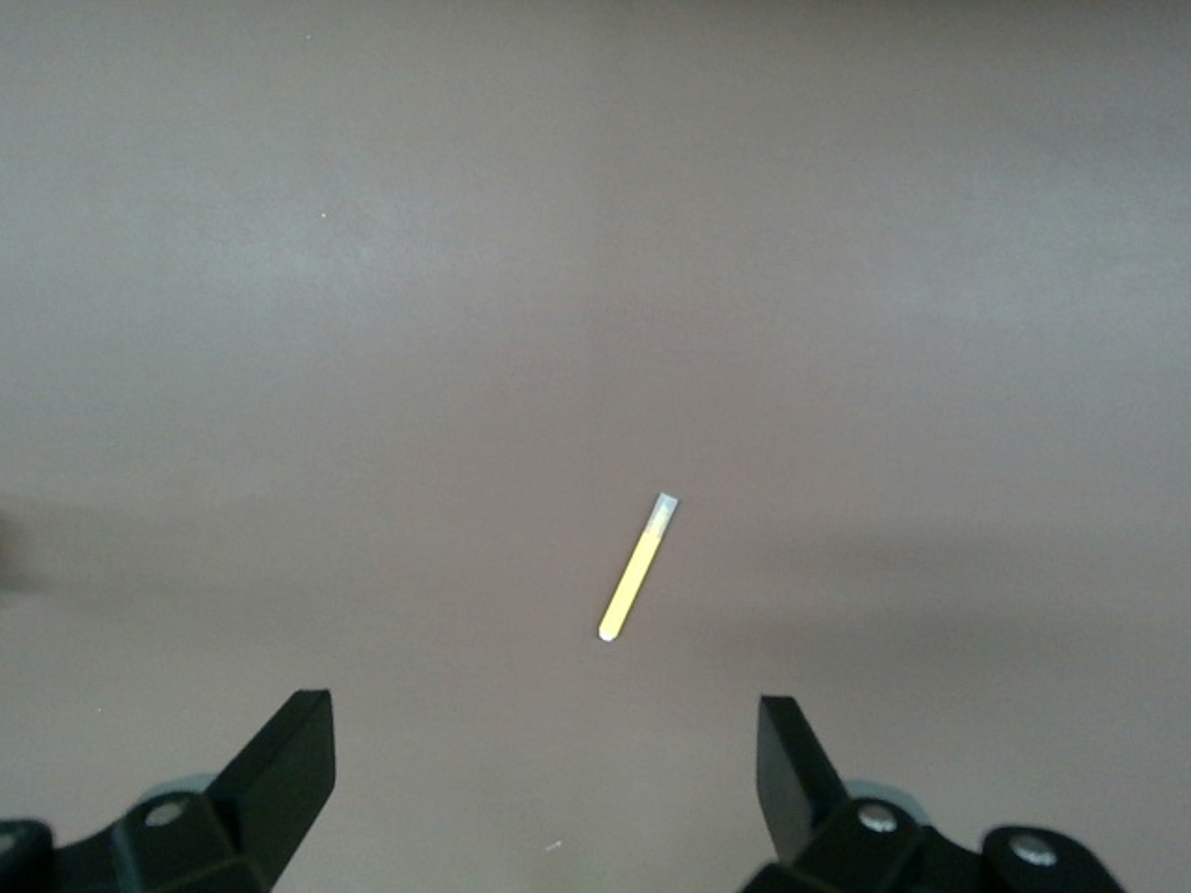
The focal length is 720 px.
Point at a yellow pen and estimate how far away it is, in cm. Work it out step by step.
Location: (639, 566)
Edge pixels: (603, 640), (671, 495)
Span in pixels = √((671 - 603)² + (640 - 495)²) = 160 px
True span ≈ 13.5 cm
Depth = focal length × true span / span in pixels = 720 × 13.5 / 160 = 60.8 cm
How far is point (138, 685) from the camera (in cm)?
61.7
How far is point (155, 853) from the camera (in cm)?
9.7
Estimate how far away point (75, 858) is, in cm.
10.3
